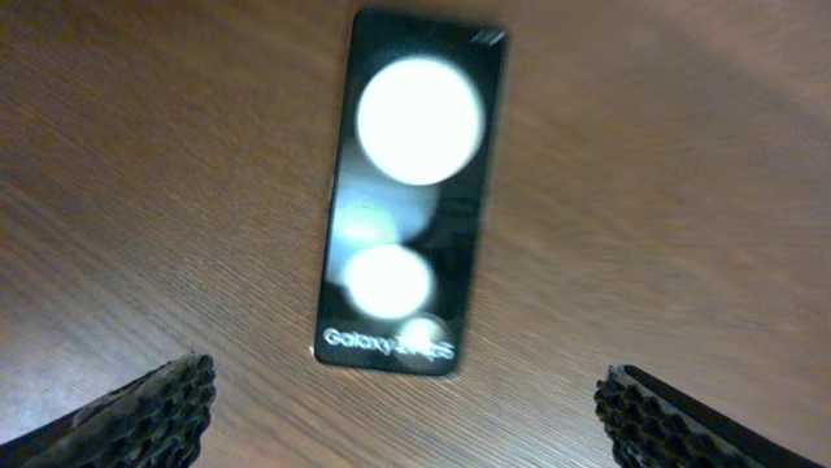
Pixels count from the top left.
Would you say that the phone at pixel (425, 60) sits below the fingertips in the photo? No.
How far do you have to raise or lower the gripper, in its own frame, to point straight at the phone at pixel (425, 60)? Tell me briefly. Move 5.8cm up.
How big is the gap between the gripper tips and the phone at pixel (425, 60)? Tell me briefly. It measures 15.8cm.
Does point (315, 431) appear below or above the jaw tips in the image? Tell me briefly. In the image, point (315, 431) is below the jaw tips.
